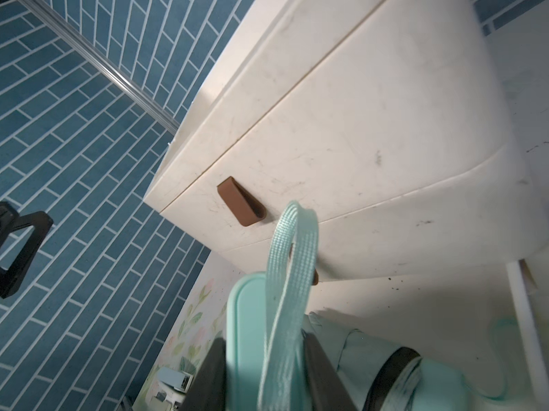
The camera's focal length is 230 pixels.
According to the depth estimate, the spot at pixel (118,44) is 26.6 inches from the camera.
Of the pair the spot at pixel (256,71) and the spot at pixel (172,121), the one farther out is the spot at pixel (172,121).
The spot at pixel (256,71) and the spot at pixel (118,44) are 32.8 inches apart.
